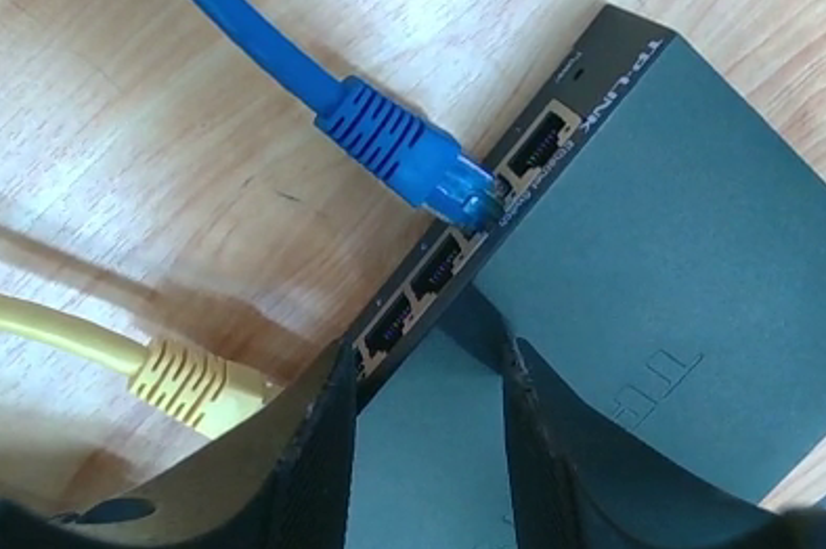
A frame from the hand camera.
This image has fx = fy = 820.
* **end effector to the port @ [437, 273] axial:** 1.4 cm
